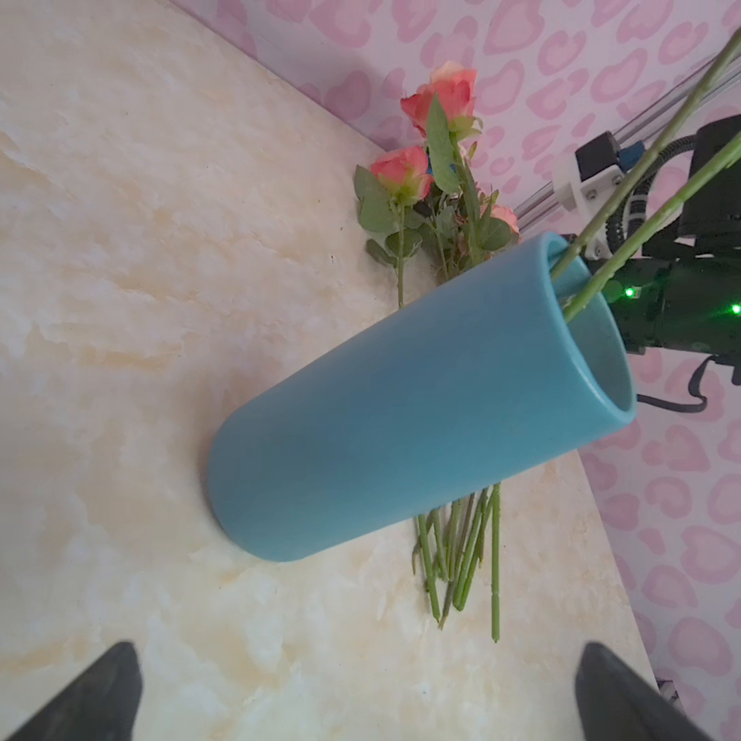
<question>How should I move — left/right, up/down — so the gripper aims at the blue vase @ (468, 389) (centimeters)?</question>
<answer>right: 4.2 centimeters; up: 2.1 centimeters</answer>
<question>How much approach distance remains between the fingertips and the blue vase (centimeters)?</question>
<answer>8.5 centimeters</answer>
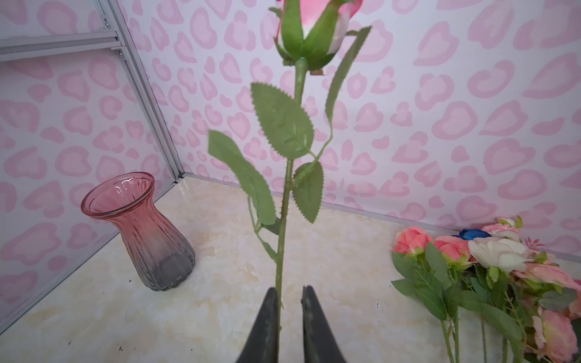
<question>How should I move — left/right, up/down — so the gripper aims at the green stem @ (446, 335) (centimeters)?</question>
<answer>right: 25.0 centimeters; down: 25.6 centimeters</answer>
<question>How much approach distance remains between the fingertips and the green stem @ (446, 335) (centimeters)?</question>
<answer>11.8 centimeters</answer>
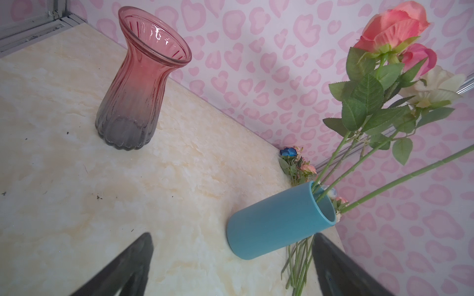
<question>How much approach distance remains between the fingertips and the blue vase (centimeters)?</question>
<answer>14.2 centimeters</answer>
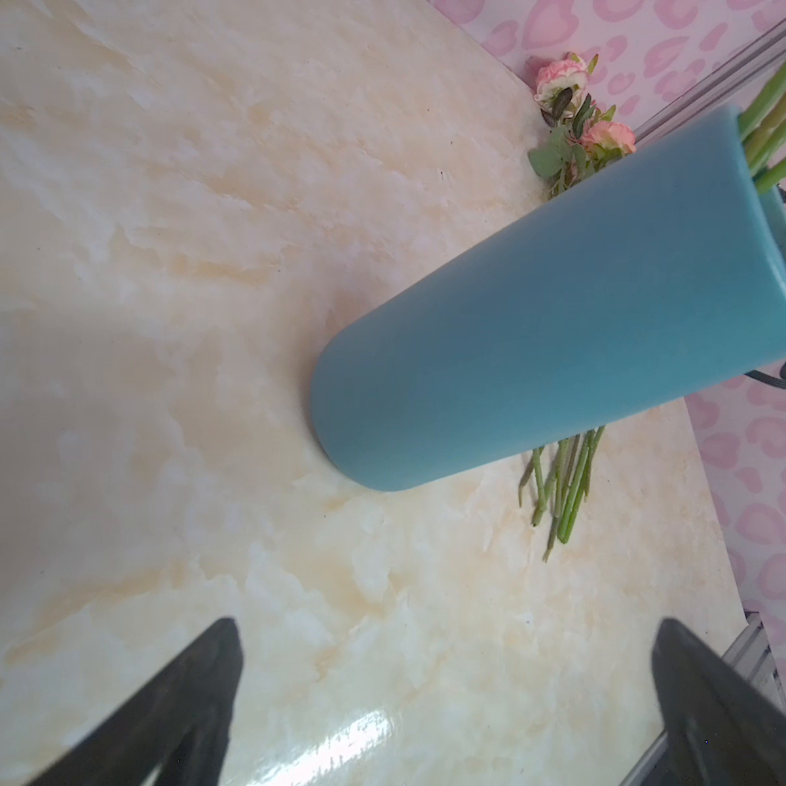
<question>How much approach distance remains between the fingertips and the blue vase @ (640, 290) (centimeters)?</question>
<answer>6.3 centimeters</answer>
